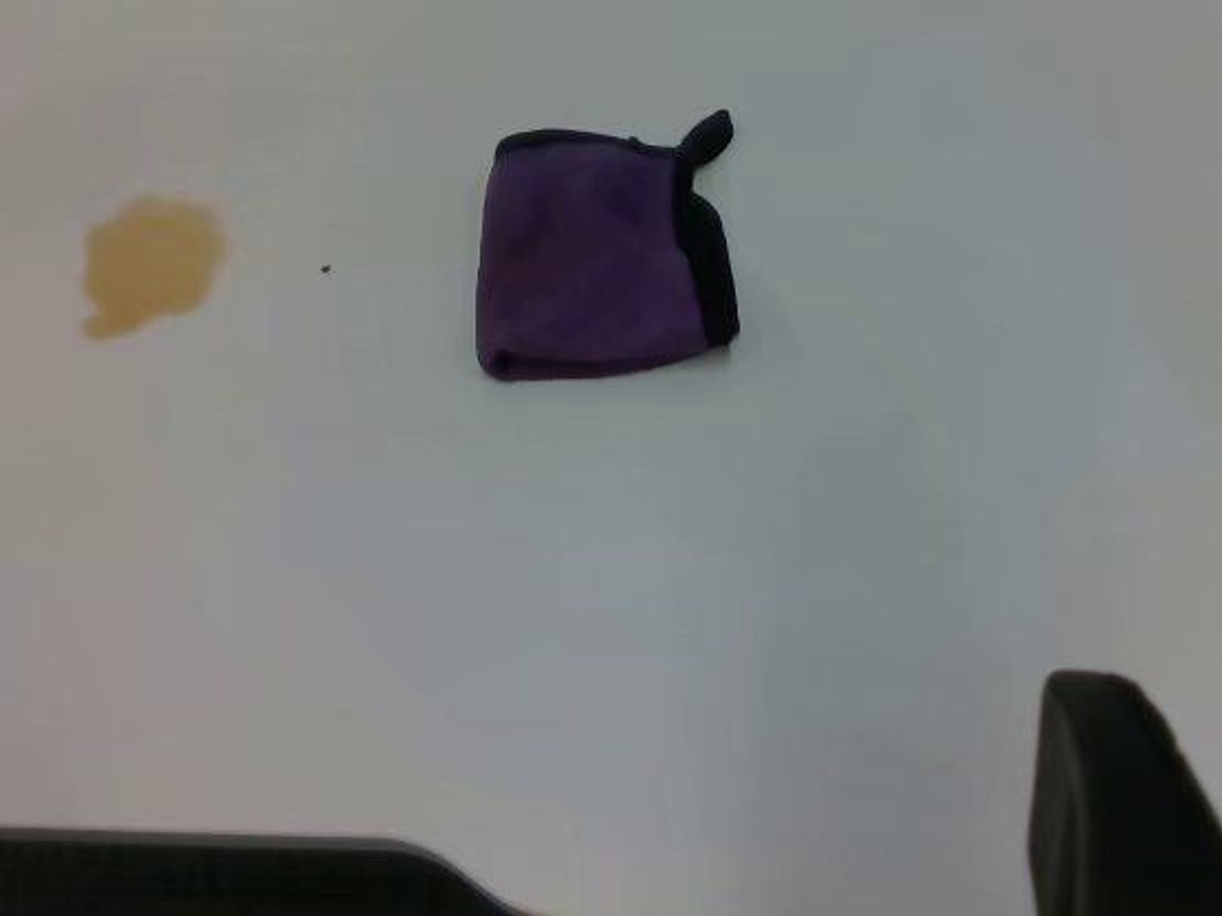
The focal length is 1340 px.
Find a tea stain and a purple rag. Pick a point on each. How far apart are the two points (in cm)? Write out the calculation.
Tea stain: pixel (159, 254), depth ≈ 59.6 cm
Purple rag: pixel (604, 254), depth ≈ 57.8 cm
Gap in the image plane ≈ 19.7 cm
Depth gap = 59.6 − 57.8 = 1.8 cm
Distance = √(gap in the image plane² + depth gap²) = √(19.7² + 1.8²) = 19.8 cm
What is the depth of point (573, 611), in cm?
50.7
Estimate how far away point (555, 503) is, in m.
0.532
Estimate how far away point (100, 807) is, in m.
0.467
